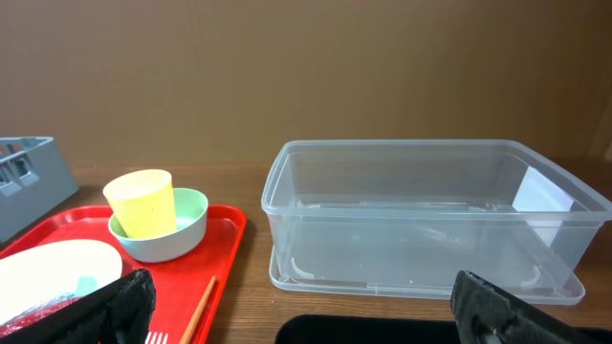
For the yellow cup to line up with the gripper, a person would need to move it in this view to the right.
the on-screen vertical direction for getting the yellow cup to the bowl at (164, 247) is down
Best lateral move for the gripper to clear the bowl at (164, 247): right.
